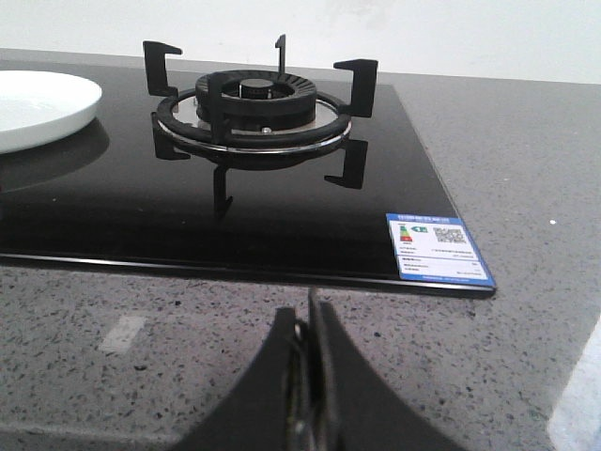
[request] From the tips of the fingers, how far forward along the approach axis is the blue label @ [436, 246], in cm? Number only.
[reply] 14
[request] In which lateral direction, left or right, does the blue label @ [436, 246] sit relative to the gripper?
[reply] right
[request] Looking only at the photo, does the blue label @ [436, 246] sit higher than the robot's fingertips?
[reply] yes
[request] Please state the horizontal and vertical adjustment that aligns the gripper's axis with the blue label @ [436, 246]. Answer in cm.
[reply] 7 to the right, 4 down
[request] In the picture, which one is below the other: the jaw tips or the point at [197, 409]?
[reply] the point at [197, 409]
